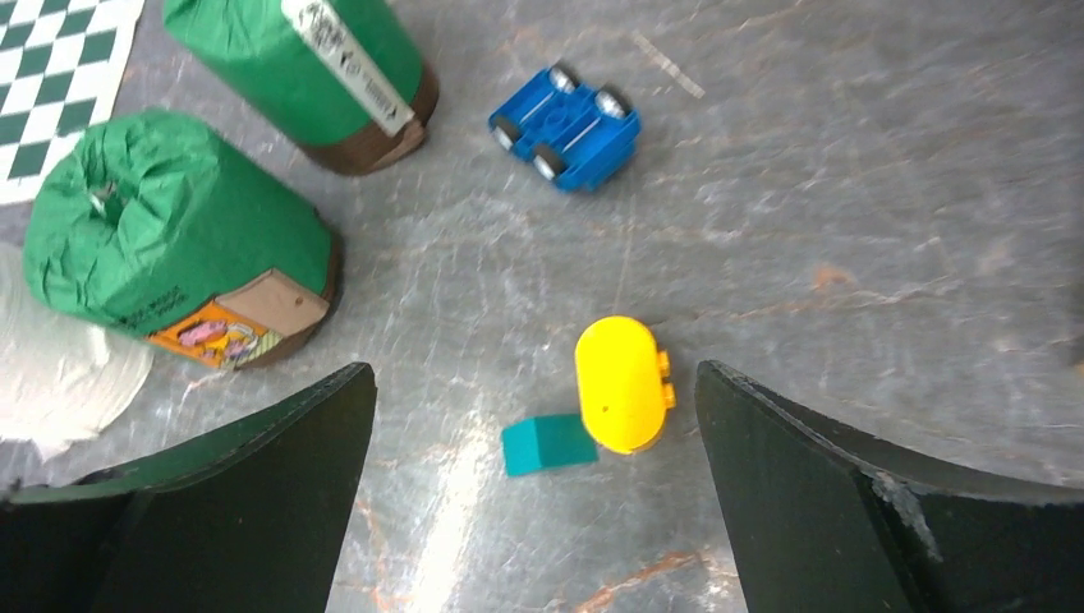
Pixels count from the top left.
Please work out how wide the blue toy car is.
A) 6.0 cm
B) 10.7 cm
A)
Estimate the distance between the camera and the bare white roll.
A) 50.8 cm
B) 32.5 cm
B)
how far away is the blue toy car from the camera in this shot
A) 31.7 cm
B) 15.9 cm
A)
